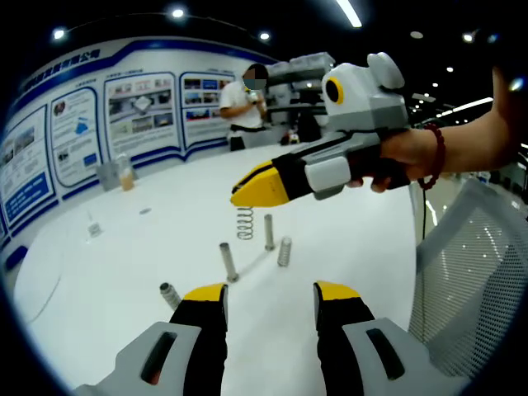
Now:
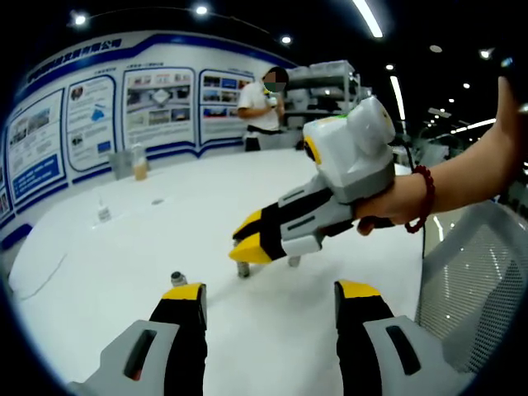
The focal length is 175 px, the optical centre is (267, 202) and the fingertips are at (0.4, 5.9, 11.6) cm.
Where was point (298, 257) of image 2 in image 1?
[288, 255]
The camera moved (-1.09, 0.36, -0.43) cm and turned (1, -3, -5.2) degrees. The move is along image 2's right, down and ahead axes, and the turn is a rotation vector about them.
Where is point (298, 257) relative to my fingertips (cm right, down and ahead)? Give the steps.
Match in image 1: (288, 255)
Lens distortion: small
Corrected for the turn = (288, 255) rotated by (-1, 3, 5.2) degrees = (292, 261)
Disparity in x = 292 - 298 = -6 px, too small to triangulate
Depth: about 23.9 cm
Right of the camera: about 4.5 cm
Down from the camera: about 7.9 cm
Offset = (right, down, depth) - fingertips = (4.5, 7.9, 23.9) - (0.4, 5.9, 11.6) = (4.1, 2.0, 12.3) cm
Would the fingertips close on that exact spot? no
